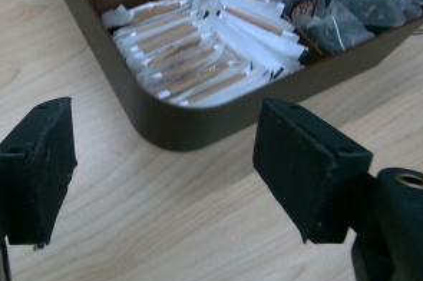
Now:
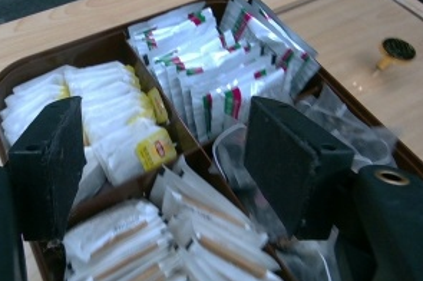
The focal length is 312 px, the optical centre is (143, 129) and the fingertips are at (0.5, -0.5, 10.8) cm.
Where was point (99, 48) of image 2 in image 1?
out of view
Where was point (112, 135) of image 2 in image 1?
out of view
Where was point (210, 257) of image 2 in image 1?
[234, 19]
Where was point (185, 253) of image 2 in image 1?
[214, 17]
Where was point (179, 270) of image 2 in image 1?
[209, 27]
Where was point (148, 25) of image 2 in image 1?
out of view
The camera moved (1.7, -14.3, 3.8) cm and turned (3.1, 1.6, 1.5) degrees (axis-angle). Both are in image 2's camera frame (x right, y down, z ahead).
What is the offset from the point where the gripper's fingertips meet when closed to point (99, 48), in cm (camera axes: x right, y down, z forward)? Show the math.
Match in image 1: out of view, so can't triangulate
Depth by eye: about 27.4 cm
Right of the camera = (x - centre x) * depth / focal length = (99 - 143) * 27.4 / 312 = -3.9 cm
Down from the camera = (y - centre y) * depth / focal length = (48 - 129) * 27.4 / 312 = -7.1 cm
Offset = (right, down, depth) - fingertips = (-3.9, -7.1, 27.4) - (0.5, -0.5, 10.8) = (-4.4, -6.6, 16.6) cm
Between the fingers? no
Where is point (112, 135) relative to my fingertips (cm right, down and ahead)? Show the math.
Match in image 1: out of view, so can't triangulate
Depth by eye: about 24.6 cm
Right of the camera = (x - centre x) * depth / focal length = (112 - 143) * 24.6 / 312 = -2.4 cm
Down from the camera = (y - centre y) * depth / focal length = (135 - 129) * 24.6 / 312 = 0.5 cm
Offset = (right, down, depth) - fingertips = (-2.4, 0.5, 24.6) - (0.5, -0.5, 10.8) = (-2.9, 1.0, 13.8) cm
Between the fingers? no
